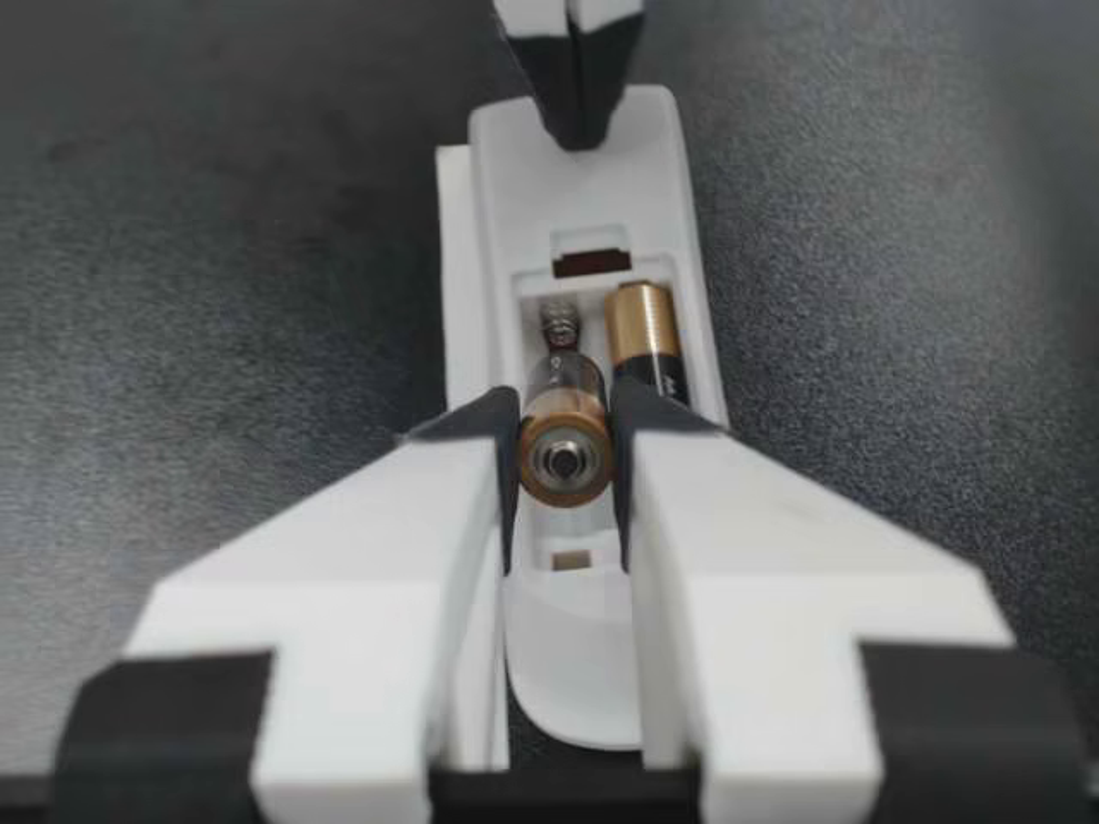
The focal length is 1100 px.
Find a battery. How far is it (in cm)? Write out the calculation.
Location: (639, 309)
Edges: (610, 352), (679, 340)
Span in pixels = √((679 - 610)² + (352 - 340)²) = 70 px
Physical span ≈ 1.4 cm
Distance from the camera = focal length · physical span / span in pixels = 1100 · 1.4 / 70 = 22.0 cm
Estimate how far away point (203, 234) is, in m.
0.256
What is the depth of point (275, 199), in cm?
25.9
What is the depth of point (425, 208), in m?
0.255
